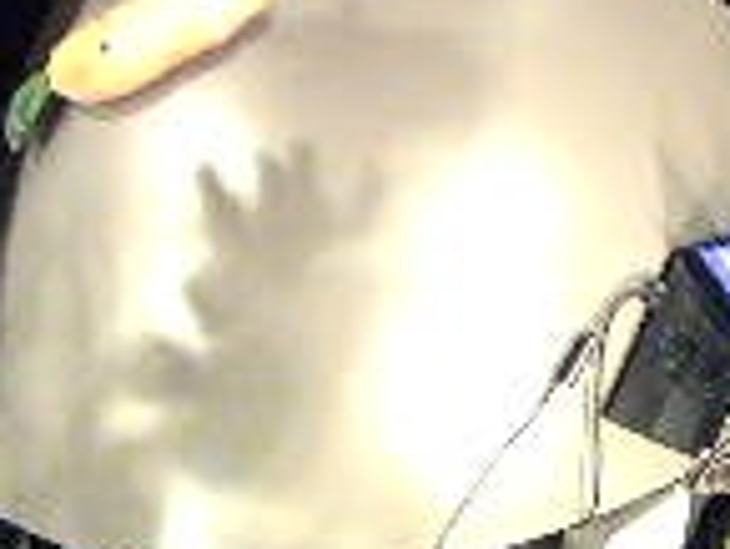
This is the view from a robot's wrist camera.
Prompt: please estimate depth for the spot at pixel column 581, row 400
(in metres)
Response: 0.386 m

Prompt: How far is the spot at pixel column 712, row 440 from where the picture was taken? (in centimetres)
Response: 45.1 cm

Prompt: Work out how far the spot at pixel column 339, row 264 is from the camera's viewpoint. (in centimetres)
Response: 31.8 cm

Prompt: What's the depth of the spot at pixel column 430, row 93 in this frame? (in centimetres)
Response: 31.5 cm

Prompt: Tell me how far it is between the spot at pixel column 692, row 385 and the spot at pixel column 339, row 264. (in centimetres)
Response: 54.3 cm

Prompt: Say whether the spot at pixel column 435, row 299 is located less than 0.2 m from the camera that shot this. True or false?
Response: False

